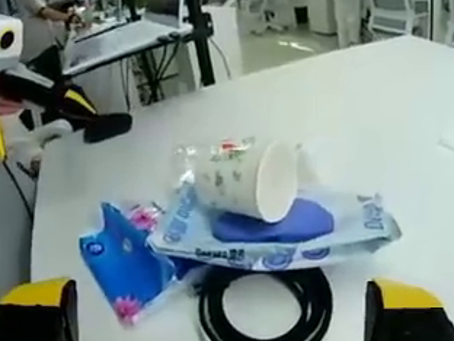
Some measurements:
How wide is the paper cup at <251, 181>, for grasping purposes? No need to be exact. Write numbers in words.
six centimetres
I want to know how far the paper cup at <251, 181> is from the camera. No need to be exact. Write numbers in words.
twenty-five centimetres
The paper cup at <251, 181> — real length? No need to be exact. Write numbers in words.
ten centimetres
